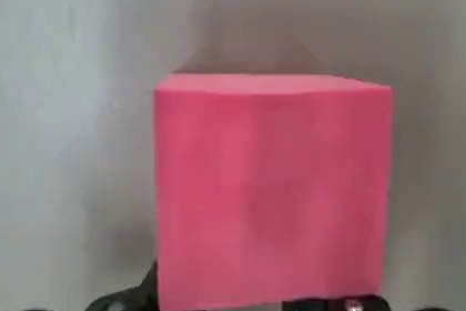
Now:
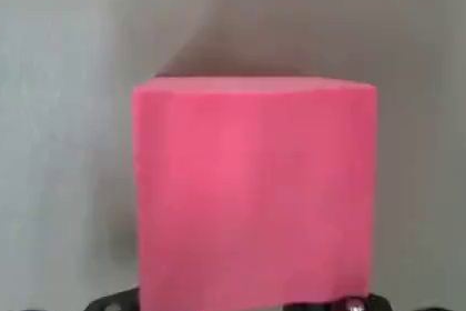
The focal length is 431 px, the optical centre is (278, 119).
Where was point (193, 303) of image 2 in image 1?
moved
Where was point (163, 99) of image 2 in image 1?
moved
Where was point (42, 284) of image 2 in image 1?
out of view
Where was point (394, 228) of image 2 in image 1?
out of view
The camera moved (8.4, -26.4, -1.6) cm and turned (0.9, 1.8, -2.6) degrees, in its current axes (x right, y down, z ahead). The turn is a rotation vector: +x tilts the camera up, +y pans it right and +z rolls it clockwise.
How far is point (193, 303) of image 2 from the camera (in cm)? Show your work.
In image 1: it moved, so can't triangulate
Depth by eye ≈ 10.2 cm
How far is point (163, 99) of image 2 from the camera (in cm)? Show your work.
In image 1: it moved, so can't triangulate
Depth by eye ≈ 9.5 cm
